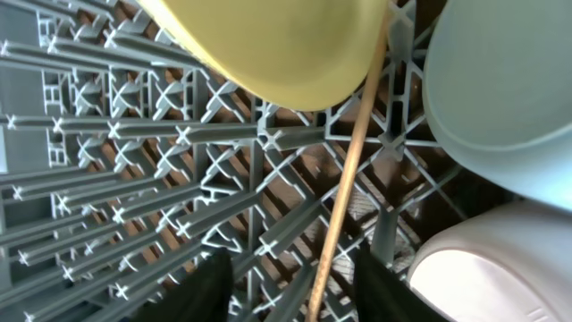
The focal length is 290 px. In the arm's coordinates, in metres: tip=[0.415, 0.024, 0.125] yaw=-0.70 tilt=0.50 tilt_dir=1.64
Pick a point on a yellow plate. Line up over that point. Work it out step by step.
Yellow plate: at (290, 47)
Where the gripper would land: (342, 198)
Error right in the picture ≈ -0.008 m
Error up in the picture ≈ 0.075 m
Picture right, in the arm's axes = (cos(yaw), sin(yaw)) = (cos(-0.70), sin(-0.70)) = (0.765, -0.644)
Picture up, in the arm's axes = (-sin(yaw), cos(yaw)) = (0.644, 0.765)
Move = error right × picture right + error up × picture up = -0.008 × (0.765, -0.644) + 0.075 × (0.644, 0.765) = (0.042, 0.063) m
New position = tip + move = (0.415, 0.024) + (0.042, 0.063) = (0.457, 0.087) m
Distance to move = √(0.042² + 0.063²) = 0.076 m
Lined up to begin with (within 0.02 m)? 0.076 ≥ 0.02, so no
